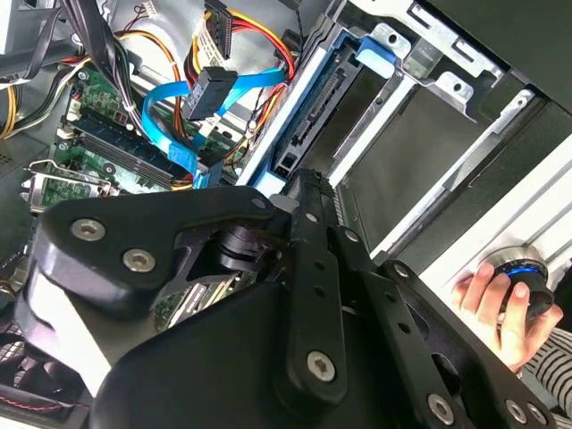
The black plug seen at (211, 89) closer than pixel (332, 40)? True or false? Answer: true
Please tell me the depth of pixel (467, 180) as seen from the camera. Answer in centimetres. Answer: 15.9 centimetres
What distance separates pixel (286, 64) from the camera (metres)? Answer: 0.212 metres
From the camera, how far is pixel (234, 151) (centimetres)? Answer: 26.7 centimetres
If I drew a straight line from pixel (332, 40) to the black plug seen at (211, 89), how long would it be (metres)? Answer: 0.061 metres
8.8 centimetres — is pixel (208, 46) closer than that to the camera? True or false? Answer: false
